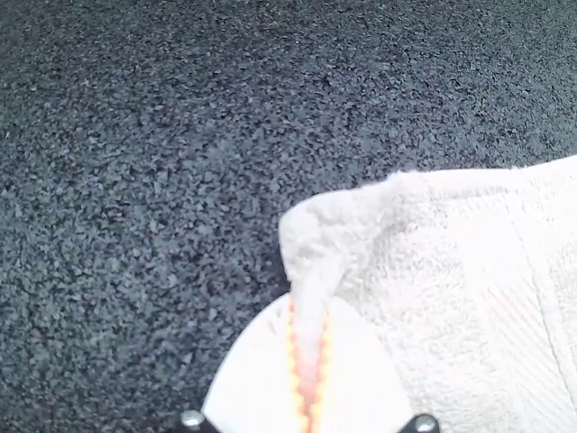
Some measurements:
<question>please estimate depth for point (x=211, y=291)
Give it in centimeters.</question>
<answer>Approximately 11.4 centimeters.</answer>
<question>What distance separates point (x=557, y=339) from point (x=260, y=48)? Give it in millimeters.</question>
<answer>Just about 123 millimeters.</answer>
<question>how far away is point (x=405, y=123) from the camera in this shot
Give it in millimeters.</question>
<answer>Looks like 142 millimeters.</answer>
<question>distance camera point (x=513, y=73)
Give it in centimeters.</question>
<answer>Looks like 16.0 centimeters.</answer>
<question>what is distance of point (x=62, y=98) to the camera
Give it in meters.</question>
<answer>Looks like 0.126 meters.</answer>
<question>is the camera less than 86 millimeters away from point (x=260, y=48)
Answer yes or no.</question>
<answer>No</answer>
